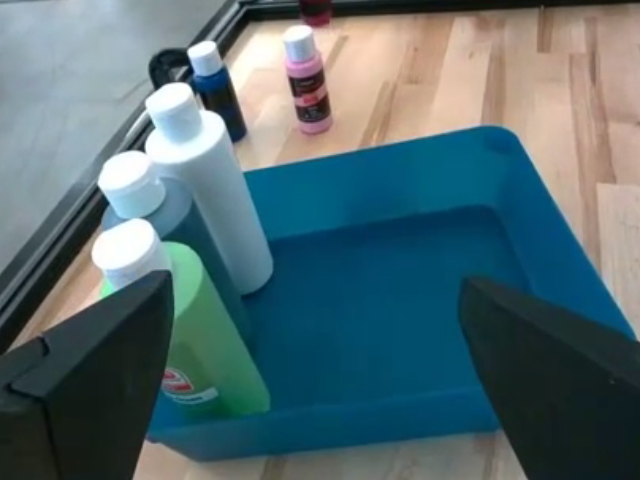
[request] Suppose this picture is shown in a mirrored, selfie-style preview. Does the white cap at (x=130, y=184) appear on the right or left side of the magenta bottle at (x=306, y=73)? Answer in JSON.
[reply] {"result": "right"}
[request] Would the magenta bottle at (x=306, y=73) need a longer hook than the tall white bottle at (x=190, y=151) to pull it in to the camera? Answer in JSON.
[reply] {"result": "yes"}
[request] If a ripple spread out evenly in all directions from the camera, which object would it pass first, the small blue bottle at (x=211, y=80) or the white cap at (x=130, y=184)? Answer in JSON.
[reply] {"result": "the white cap"}
[request] If a robot misplaced the tall white bottle at (x=190, y=151) onto the magenta bottle at (x=306, y=73)'s location, which direction in the image fixes it, right or left? Answer in JSON.
[reply] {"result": "left"}
